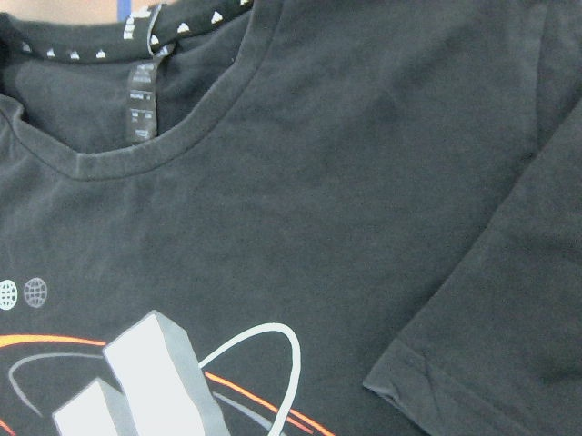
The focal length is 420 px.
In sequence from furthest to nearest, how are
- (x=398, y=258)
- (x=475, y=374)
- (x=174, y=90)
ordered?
1. (x=174, y=90)
2. (x=398, y=258)
3. (x=475, y=374)

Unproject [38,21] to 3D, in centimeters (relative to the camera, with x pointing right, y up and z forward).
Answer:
(-15.6, 12.1, 25.8)

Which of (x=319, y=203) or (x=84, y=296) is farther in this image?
(x=84, y=296)

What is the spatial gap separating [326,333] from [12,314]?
189mm

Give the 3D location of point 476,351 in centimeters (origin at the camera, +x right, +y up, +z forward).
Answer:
(7.4, -5.4, 16.9)

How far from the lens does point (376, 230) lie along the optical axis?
0.633 ft

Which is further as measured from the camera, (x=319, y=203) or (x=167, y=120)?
(x=167, y=120)

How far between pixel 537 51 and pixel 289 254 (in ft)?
0.467

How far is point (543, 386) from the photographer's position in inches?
6.22

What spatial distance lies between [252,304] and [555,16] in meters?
0.188

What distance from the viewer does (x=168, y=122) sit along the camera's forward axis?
23.1cm

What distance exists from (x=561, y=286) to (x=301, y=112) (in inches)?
5.36

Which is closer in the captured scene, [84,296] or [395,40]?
[395,40]

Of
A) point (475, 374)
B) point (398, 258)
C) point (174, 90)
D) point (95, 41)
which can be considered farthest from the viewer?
point (95, 41)

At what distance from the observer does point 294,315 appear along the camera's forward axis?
20.0 cm

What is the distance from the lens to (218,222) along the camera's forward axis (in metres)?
0.216

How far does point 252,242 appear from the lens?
210 mm

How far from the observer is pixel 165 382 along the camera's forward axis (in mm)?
216

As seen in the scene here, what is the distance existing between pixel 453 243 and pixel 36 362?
23.5 cm

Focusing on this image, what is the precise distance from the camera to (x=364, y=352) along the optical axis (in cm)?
18.8

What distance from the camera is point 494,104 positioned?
18.4cm

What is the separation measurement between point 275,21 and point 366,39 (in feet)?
0.161

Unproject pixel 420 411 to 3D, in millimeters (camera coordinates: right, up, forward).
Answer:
(53, -81, 174)
